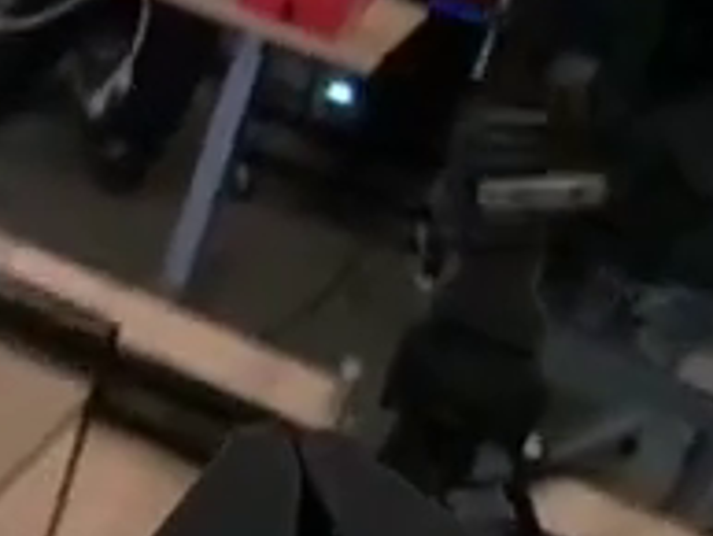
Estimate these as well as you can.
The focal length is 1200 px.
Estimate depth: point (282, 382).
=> Approximately 87.2 cm
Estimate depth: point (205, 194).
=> Approximately 279.9 cm
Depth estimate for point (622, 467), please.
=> Approximately 278.5 cm
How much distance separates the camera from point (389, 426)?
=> Approximately 79.7 cm
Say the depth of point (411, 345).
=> Approximately 70.6 cm
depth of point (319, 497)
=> Approximately 9.0 cm
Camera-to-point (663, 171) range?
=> Approximately 42.5 cm
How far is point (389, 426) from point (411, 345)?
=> Approximately 10.9 cm
